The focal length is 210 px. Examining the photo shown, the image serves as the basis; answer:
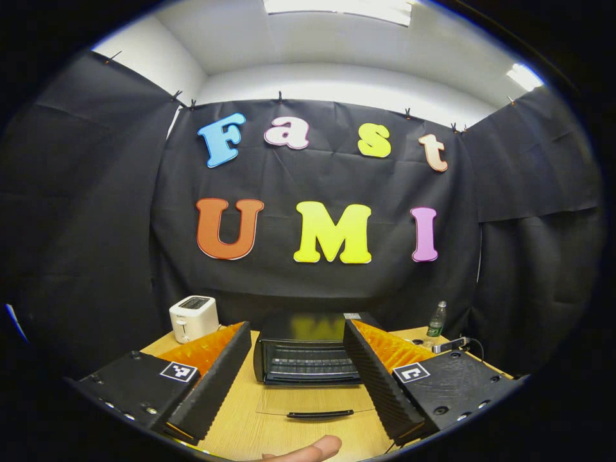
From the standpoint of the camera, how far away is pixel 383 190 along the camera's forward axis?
906mm

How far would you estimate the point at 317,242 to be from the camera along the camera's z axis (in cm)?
82.2

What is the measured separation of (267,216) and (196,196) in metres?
0.35

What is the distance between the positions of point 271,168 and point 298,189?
0.17 m

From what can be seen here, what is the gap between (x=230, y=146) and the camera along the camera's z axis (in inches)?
34.33

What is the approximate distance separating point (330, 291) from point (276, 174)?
610 mm

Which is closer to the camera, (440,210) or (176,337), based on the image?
(176,337)

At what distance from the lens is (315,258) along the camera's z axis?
2.659 feet

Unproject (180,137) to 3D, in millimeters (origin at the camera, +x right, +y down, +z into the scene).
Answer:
(-664, -565, 821)

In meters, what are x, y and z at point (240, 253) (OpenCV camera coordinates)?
(-0.270, 0.101, 0.790)

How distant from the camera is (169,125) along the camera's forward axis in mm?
754

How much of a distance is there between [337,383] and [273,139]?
1094 mm

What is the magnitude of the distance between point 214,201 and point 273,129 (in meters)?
0.49

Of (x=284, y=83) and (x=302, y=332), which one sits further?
(x=284, y=83)

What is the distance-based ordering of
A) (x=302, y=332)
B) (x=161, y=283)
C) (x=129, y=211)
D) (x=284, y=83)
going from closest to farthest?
(x=302, y=332)
(x=129, y=211)
(x=161, y=283)
(x=284, y=83)

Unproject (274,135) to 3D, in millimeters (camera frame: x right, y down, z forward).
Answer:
(-160, -528, 892)

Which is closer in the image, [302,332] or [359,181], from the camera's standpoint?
[302,332]

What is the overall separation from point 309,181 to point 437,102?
1.39 meters

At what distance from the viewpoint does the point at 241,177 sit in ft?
2.79

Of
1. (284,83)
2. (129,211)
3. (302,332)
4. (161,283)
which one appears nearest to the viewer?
(302,332)

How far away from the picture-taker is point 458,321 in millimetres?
761

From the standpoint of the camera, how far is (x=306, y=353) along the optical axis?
1.693 feet

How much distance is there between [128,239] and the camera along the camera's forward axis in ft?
1.94
